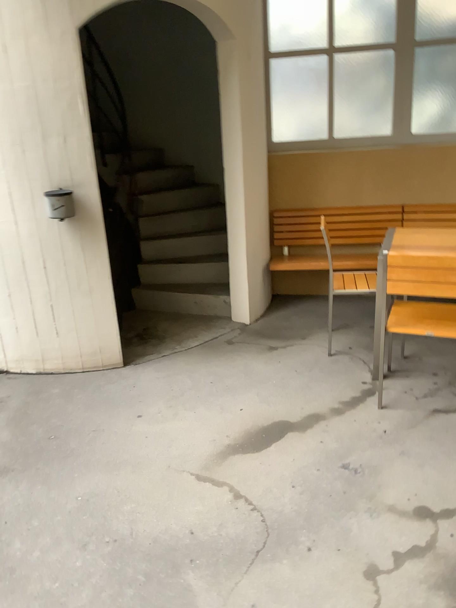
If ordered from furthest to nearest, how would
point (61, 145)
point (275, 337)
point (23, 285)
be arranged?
point (275, 337), point (23, 285), point (61, 145)

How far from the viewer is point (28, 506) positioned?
6.78 feet

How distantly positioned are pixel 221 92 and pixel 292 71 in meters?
1.03

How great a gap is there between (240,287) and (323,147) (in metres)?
1.41

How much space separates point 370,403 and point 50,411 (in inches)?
68.6

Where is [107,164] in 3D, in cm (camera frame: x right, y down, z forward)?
(-101, -112, 423)

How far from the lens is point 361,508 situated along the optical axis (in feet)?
6.35

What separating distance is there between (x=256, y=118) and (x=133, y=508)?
10.1 ft

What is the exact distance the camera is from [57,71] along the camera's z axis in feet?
8.94

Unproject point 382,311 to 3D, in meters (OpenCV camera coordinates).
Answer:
(0.85, 0.08, 2.76)

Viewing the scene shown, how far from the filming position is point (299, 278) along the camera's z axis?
4.52m

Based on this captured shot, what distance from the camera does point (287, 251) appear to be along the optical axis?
4316 millimetres

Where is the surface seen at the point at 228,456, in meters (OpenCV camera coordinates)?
(0.00, 0.73, 2.31)

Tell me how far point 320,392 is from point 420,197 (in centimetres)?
213

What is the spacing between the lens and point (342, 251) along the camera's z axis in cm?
423

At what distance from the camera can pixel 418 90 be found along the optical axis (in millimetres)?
4023

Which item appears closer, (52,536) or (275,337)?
(52,536)

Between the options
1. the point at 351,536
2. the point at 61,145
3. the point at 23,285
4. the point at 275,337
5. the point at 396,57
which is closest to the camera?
the point at 351,536

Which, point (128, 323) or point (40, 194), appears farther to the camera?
point (128, 323)

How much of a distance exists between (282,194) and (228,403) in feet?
7.15

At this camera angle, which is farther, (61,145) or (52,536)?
(61,145)

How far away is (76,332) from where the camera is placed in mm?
3188

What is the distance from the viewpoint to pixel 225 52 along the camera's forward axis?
11.0 ft
